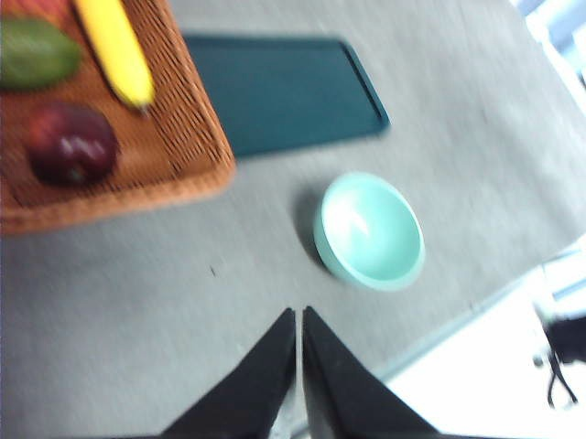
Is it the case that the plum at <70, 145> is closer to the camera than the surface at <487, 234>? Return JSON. {"result": true}
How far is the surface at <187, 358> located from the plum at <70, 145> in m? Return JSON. {"result_m": 0.19}
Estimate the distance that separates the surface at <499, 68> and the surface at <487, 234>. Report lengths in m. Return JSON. {"result_m": 0.39}
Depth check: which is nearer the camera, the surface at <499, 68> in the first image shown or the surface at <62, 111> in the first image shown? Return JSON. {"result": "surface at <62, 111> in the first image shown"}
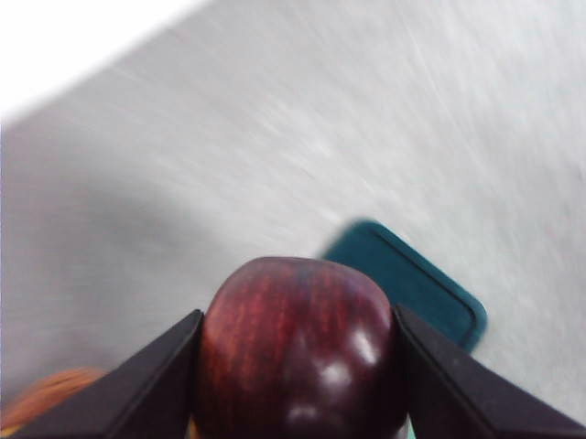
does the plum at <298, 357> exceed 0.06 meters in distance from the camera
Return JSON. {"result": true}
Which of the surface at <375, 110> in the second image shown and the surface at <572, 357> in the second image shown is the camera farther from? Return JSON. {"result": "surface at <375, 110> in the second image shown"}
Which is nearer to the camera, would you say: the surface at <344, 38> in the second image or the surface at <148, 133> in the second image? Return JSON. {"result": "surface at <148, 133> in the second image"}
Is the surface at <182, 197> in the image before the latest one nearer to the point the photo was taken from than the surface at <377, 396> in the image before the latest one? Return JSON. {"result": false}
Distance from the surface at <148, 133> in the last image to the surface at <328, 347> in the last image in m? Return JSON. {"result_m": 0.44}
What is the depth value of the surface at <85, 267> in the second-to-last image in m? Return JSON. {"result_m": 0.33}
